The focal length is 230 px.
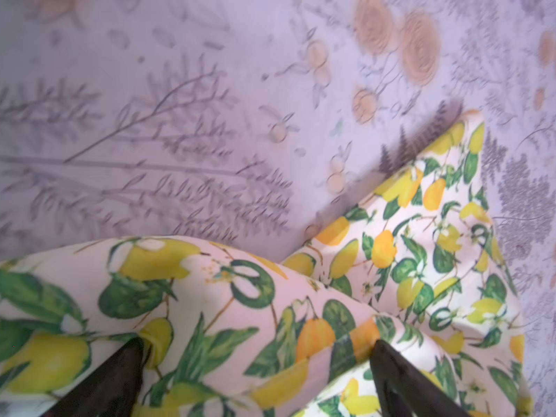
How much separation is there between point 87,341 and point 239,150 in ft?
0.278

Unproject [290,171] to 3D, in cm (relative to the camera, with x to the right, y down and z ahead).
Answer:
(0.5, -1.6, 11.1)

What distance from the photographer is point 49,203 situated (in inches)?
2.73

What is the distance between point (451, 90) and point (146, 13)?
18.0 centimetres

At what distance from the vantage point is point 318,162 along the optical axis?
0.388 feet

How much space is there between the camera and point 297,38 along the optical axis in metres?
0.106

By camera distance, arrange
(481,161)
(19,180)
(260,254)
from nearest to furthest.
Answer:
(19,180), (260,254), (481,161)

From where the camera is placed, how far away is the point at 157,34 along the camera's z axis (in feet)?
0.261

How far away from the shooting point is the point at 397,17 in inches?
5.23

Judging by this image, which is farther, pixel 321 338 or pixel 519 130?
pixel 519 130

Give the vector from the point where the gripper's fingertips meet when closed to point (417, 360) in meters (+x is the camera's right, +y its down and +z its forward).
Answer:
(0.079, 0.020, 0.030)

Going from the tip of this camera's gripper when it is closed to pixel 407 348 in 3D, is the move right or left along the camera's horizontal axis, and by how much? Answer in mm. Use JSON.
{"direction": "right", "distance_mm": 70}

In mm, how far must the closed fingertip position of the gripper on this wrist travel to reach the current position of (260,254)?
36

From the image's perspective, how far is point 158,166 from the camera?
0.084 metres

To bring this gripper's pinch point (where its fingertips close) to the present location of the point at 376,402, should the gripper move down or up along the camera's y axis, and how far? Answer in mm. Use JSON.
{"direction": "down", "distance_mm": 43}

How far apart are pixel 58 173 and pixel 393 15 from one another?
168 millimetres

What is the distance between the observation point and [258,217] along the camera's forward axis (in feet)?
0.346

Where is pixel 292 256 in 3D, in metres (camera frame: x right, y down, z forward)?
(0.006, 0.022, 0.115)

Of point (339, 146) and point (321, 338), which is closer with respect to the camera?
point (321, 338)

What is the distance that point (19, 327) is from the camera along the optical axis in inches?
2.48

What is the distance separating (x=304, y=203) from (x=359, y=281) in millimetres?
55

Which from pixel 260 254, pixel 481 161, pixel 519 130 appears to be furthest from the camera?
pixel 519 130

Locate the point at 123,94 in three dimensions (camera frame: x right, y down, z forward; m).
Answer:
(-0.053, -0.036, 0.076)

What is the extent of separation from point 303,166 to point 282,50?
1.87 inches

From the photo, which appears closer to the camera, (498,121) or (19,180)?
(19,180)

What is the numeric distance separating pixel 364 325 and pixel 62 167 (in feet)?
0.391

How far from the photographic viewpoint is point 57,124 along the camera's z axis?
69 millimetres
